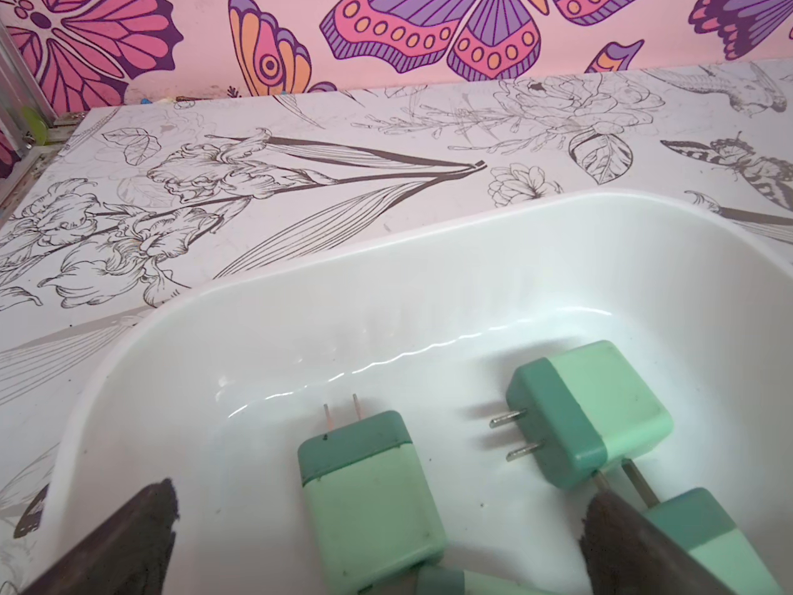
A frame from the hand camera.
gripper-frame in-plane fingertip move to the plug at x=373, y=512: left by 3 millimeters, down by 41 millimeters
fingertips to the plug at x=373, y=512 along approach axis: 28 millimeters
